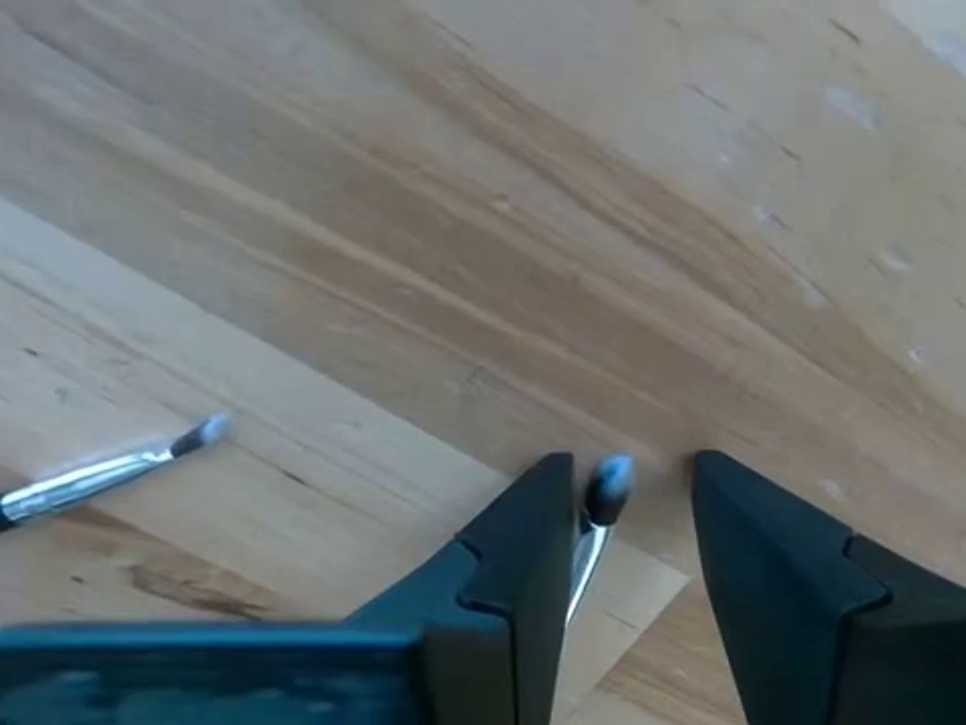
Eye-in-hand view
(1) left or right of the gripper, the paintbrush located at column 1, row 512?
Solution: Left.
